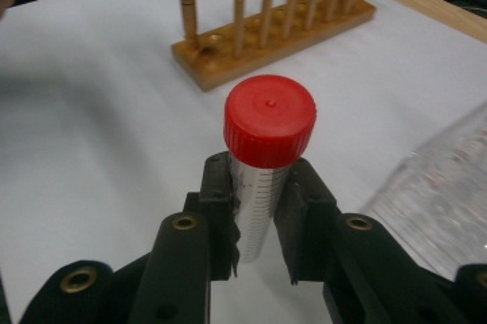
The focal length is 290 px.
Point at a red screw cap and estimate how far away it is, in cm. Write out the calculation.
Pixel: (271, 104)
Opposite edges: (270, 76), (270, 168)
Size in pixels = 168 - 76 = 92 px
Physical size ~ 2.2 cm
Depth = focal length * physical size / size in pixels = 290 * 2.2 / 92 = 6.9 cm
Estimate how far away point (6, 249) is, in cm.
19.6
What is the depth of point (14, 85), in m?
0.289
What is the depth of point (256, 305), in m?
0.178
